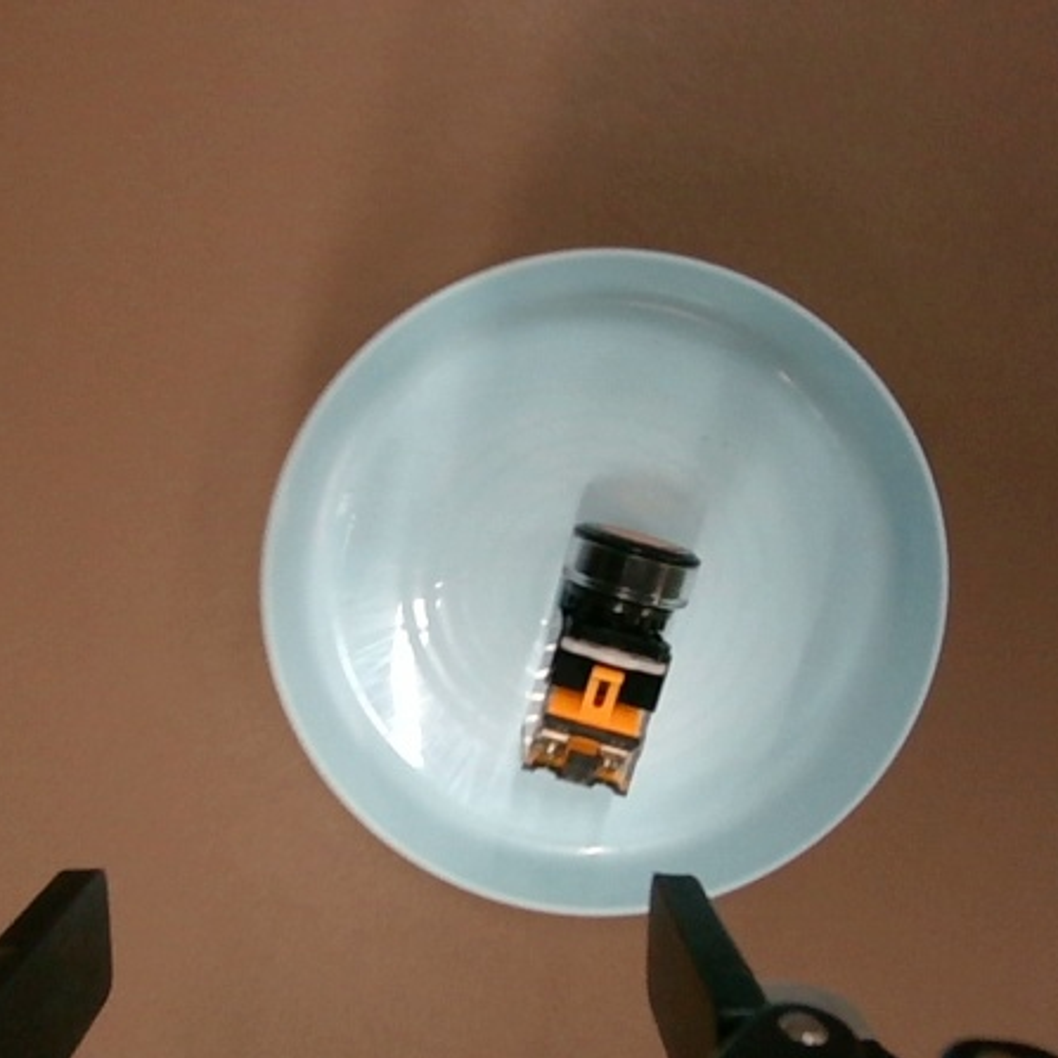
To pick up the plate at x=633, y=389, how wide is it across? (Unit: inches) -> around 7 inches
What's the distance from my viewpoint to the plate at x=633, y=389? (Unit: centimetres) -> around 25 centimetres
